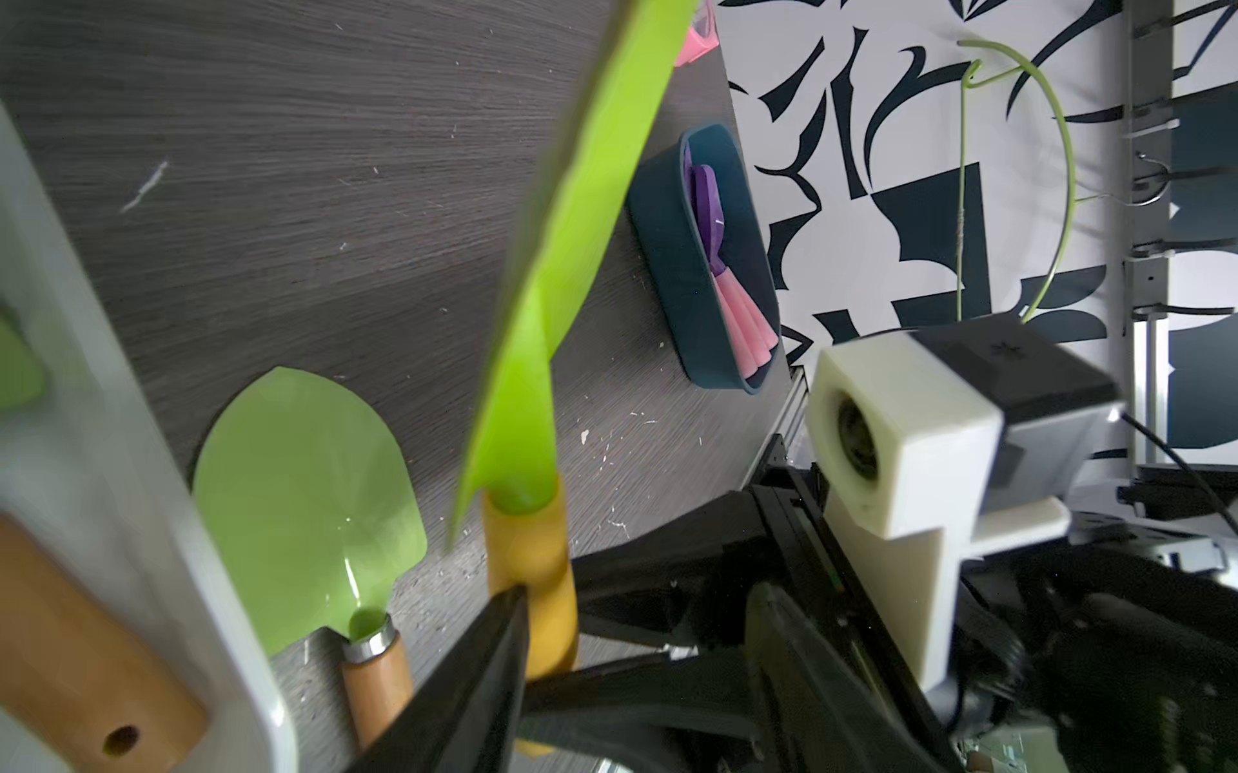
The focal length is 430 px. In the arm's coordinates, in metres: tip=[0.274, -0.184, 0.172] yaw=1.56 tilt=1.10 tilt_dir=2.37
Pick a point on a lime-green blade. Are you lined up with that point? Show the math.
Lime-green blade: at (303, 489)
Going straight down, the gripper lands at: (357, 556)
Error right in the picture ≈ -0.020 m
Error up in the picture ≈ 0.026 m
Picture right, in the arm's axes = (cos(yaw), sin(yaw)) = (cos(1.56), sin(1.56)) = (0.011, 1.000)
Picture up, in the arm's axes = (-sin(yaw), cos(yaw)) = (-1.000, 0.011)
Move = error right * picture right + error up * picture up = -0.020 * (0.011, 1.000) + 0.026 * (-1.000, 0.011) = (-0.026, -0.020) m
New position = tip + move = (0.274, -0.184) + (-0.026, -0.020) = (0.248, -0.204) m
Distance to move = sqrt((-0.026)^2 + (-0.020)^2) = 0.033 m
Lined up (within 0.02 m)? 0.033 >= 0.02, so no
